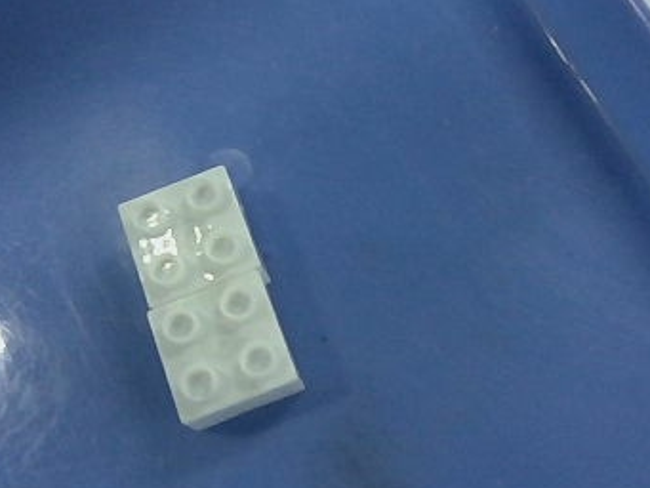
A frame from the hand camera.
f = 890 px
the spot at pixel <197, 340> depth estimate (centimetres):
24
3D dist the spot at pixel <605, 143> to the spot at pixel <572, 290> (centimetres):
5
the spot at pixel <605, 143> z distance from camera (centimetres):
26
